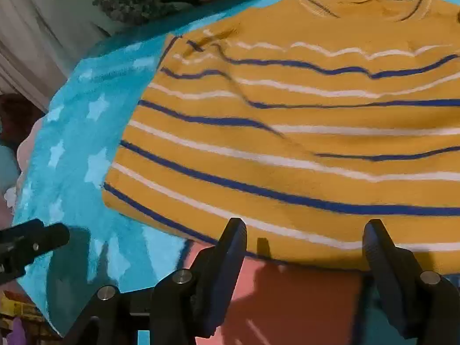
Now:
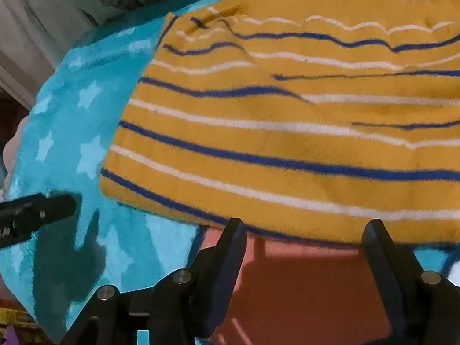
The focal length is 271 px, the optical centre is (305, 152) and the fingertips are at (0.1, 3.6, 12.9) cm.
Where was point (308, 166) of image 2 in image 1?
[275, 194]
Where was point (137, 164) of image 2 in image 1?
[134, 181]
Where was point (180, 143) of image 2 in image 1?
[172, 164]
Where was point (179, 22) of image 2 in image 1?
[178, 43]
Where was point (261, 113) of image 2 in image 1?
[238, 143]
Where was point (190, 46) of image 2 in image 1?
[185, 70]
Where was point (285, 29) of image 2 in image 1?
[271, 56]
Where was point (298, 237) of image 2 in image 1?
[266, 258]
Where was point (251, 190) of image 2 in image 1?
[229, 212]
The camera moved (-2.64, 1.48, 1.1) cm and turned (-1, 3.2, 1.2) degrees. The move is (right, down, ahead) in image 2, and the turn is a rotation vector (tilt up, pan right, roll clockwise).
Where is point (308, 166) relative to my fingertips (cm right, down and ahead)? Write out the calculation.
In image 1: (275, 194)
Lens distortion: small
Corrected for the turn = (275, 194) rotated by (1, -3.2, -1.2) degrees = (261, 190)
Shift in x = 261 − 308 = -47 px
Pixels from centre = 261 − 305 = -44 px
Depth = (focal length × move right − pixels from centre × move ahead) ÷ shift = (271 × (-2.64) − (-44) × 1.1) ÷ (-47) = (-715.44 − (-48.4)) ÷ (-47) = -667.04 ÷ (-47) = 14.2 cm
Right of the camera = (x − centre x) × depth ÷ focal length = (308 − 305) × 14.2 ÷ 271 = 0.2 cm
Down from the camera = (y − centre y) × depth ÷ focal length = (166 − 152) × 14.2 ÷ 271 = 0.7 cm
Offset = (right, down, depth) − fingertips = (0.2, 0.7, 14.2) − (0.1, 3.6, 12.9) = (0.1, -2.9, 1.3) cm
Is that point where the fingertips would close? no
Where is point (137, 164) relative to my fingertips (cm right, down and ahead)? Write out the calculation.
In image 1: (134, 181)
Lens distortion: too large to triangulate
Depth by eye ≈ 16.5 cm
Right of the camera ≈ -11.8 cm
Down from the camera ≈ 0.8 cm
Offset = (right, down, depth) − fingertips = (-11.8, 0.8, 16.5) − (0.1, 3.6, 12.9) = (-11.9, -2.8, 3.6) cm
Is that point where the fingertips would close? no
